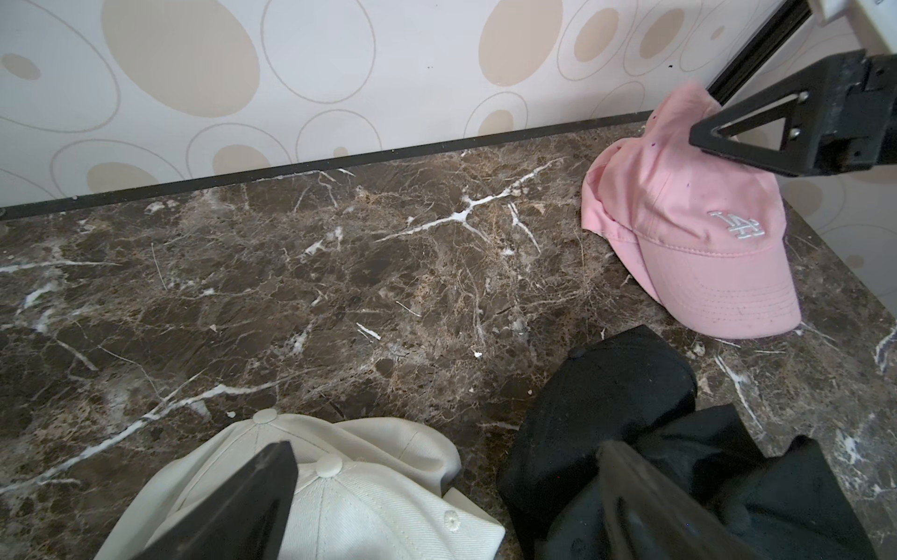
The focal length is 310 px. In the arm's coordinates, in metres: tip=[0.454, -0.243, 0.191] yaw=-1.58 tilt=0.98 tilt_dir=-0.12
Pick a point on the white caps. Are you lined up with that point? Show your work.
White caps: at (358, 485)
Where the gripper would land, going straight down: (413, 459)
Offset right in the image ≈ -0.032 m
Offset up in the image ≈ -0.011 m
Image right, in the arm's axes = (cos(yaw), sin(yaw)) = (cos(-1.58), sin(-1.58)) = (-0.009, -1.000)
Image up, in the arm's axes = (-sin(yaw), cos(yaw)) = (1.000, -0.009)
Move = offset right × image right + offset up × image up = -0.032 × (-0.009, -1.000) + (-0.011) × (1.000, -0.009) = (-0.011, 0.032) m
New position = tip + move = (0.454, -0.243) + (-0.011, 0.032) = (0.443, -0.211) m
Distance to move = √((-0.011)² + 0.032²) = 0.034 m
Lined up (within 0.02 m)? 0.034 ≥ 0.02, so no
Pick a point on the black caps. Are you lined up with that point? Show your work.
Black caps: at (607, 412)
Where the gripper would land, going straight down: (413, 459)
Offset right in the image ≈ 0.129 m
Offset up in the image ≈ 0.025 m
Image right, in the arm's axes = (cos(yaw), sin(yaw)) = (cos(-1.58), sin(-1.58)) = (-0.009, -1.000)
Image up, in the arm's axes = (-sin(yaw), cos(yaw)) = (1.000, -0.009)
Move = offset right × image right + offset up × image up = 0.129 × (-0.009, -1.000) + 0.025 × (1.000, -0.009) = (0.024, -0.129) m
New position = tip + move = (0.454, -0.243) + (0.024, -0.129) = (0.478, -0.372) m
Distance to move = √(0.024² + (-0.129)²) = 0.131 m
Lined up (within 0.02 m)? 0.131 ≥ 0.02, so no
